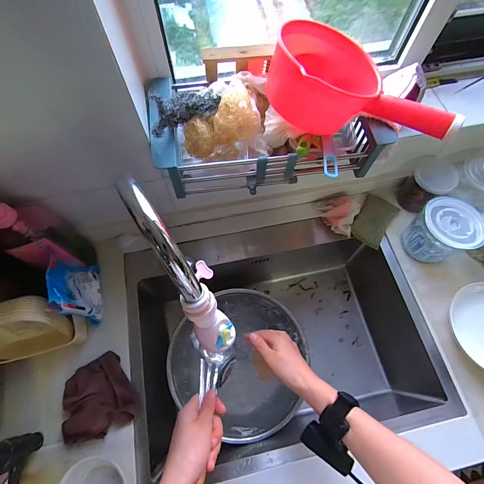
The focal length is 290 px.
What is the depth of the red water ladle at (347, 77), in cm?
43.9
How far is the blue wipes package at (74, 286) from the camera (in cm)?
54.2
